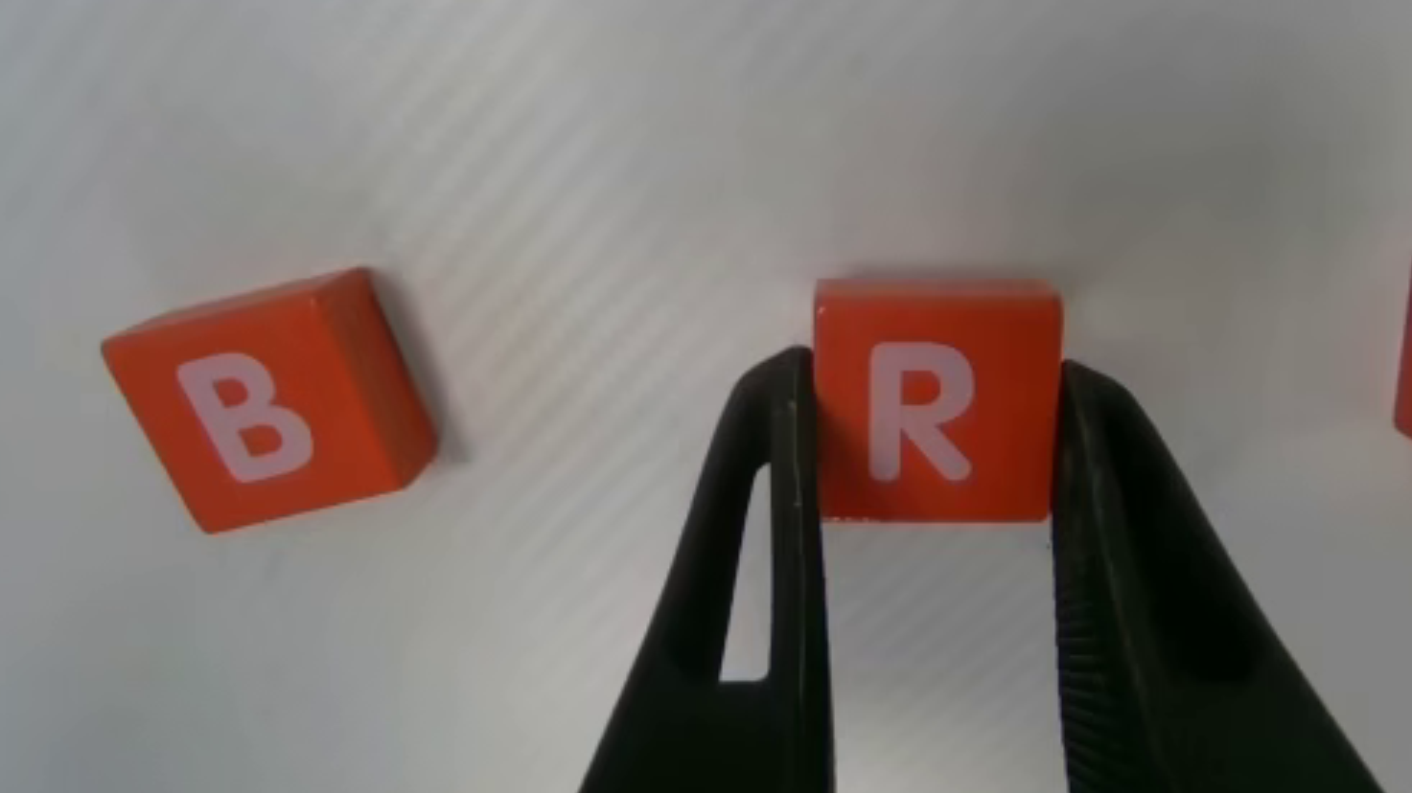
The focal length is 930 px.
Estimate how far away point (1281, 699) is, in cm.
7.7
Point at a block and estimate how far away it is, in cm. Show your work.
Position in the image: (266, 383)
Edges: (245, 294), (298, 511)
Size in the image = sqrt((298 - 245)^2 + (511 - 294)^2) = 223 px
True size: about 3.0 cm
Depth = focal length * true size / size in the image = 930 * 3.0 / 223 = 12.5 cm
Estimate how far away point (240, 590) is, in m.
0.147
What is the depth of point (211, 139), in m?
0.123
